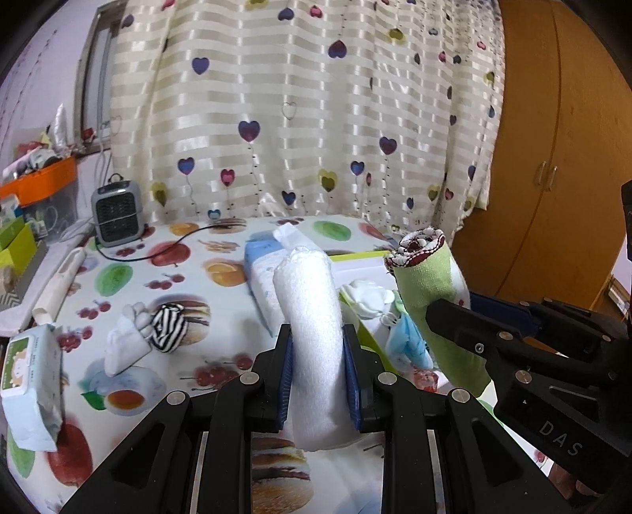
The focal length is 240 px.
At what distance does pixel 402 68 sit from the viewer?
0.560m

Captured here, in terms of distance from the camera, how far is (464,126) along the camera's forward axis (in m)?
0.695

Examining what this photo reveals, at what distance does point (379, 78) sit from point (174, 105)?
1.961 feet

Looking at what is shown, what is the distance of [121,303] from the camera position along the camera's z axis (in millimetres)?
282

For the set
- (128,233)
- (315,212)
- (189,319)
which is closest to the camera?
(189,319)

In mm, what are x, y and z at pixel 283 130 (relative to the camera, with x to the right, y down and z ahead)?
(-86, -372, 579)

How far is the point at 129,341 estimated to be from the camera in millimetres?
197

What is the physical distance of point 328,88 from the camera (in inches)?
21.58

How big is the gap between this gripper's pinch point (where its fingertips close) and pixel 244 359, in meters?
0.167

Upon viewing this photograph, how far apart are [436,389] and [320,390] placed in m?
0.189

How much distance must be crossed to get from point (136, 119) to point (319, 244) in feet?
1.781

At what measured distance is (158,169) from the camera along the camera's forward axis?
50.2 centimetres

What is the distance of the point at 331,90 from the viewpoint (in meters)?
0.553

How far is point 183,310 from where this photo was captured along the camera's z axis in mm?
301

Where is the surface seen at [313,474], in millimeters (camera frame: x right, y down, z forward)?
(-2, 185, 161)

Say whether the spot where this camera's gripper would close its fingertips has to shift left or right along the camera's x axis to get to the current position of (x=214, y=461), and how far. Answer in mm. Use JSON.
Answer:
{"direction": "left", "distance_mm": 24}

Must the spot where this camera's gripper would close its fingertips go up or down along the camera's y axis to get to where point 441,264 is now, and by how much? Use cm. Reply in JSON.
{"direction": "up", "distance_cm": 3.7}

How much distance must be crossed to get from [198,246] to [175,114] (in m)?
0.357

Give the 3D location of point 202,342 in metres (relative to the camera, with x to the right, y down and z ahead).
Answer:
(-0.138, 0.090, 0.266)

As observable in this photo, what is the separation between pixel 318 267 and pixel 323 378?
56 mm

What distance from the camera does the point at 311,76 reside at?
1.681 ft

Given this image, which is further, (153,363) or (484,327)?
(153,363)

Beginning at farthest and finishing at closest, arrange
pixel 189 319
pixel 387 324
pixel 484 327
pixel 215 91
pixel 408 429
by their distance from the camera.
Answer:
pixel 215 91 > pixel 387 324 > pixel 189 319 > pixel 484 327 > pixel 408 429

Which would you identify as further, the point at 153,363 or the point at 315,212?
the point at 315,212

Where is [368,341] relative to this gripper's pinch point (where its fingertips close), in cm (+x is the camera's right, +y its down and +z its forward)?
(6.2, 5.0, 13.9)

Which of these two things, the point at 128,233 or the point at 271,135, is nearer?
the point at 128,233

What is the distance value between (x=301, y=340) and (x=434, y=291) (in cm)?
7.0
